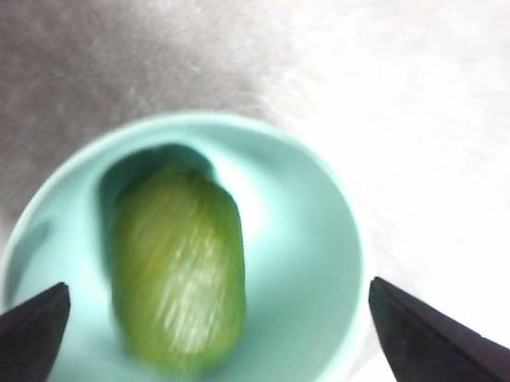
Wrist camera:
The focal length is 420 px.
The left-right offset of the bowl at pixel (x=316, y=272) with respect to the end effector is 0.037 metres right.
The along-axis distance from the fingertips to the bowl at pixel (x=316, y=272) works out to 0.041 metres.
